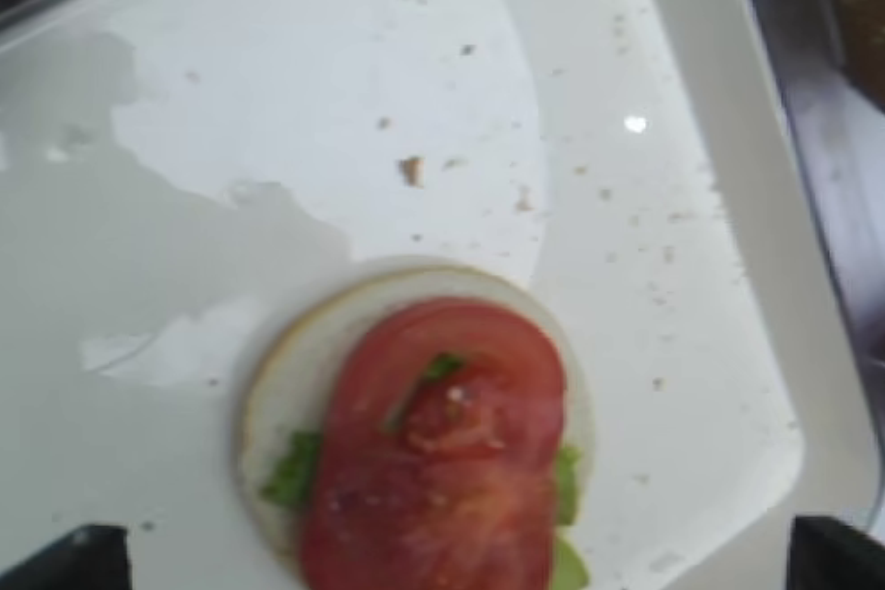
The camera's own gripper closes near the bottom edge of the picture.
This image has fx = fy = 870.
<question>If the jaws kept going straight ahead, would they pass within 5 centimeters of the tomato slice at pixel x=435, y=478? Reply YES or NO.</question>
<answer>YES</answer>
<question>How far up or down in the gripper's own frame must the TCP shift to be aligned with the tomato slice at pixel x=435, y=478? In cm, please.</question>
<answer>Move the gripper 2.5 centimeters down.</answer>
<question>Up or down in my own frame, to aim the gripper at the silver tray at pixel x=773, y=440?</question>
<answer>The gripper should go down.</answer>
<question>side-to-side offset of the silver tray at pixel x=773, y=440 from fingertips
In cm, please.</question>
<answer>About 10.4 centimeters to the right.</answer>
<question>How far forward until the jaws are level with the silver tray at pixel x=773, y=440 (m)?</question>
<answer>0.154 meters forward.</answer>
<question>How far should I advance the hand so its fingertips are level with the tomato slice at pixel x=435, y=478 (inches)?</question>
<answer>Still 3.1 inches.</answer>
